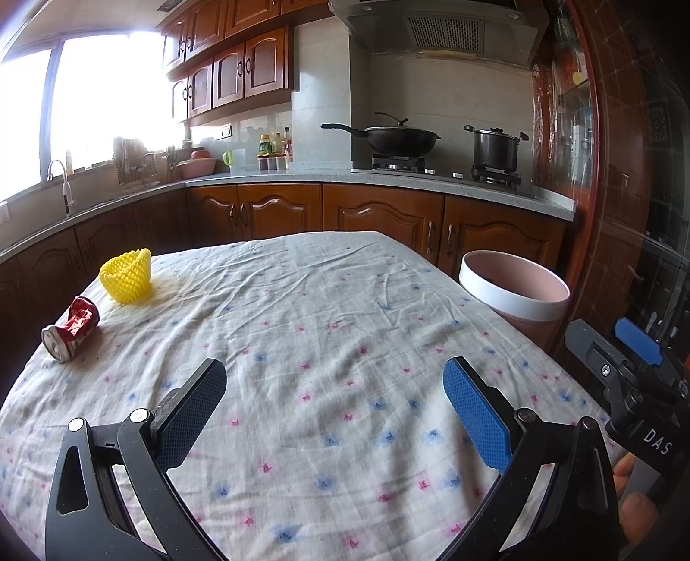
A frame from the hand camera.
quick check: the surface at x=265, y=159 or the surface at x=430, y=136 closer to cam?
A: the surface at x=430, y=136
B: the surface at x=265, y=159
A
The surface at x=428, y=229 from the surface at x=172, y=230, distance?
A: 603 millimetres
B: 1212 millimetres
B
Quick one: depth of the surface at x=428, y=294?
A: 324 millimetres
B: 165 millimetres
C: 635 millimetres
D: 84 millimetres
A
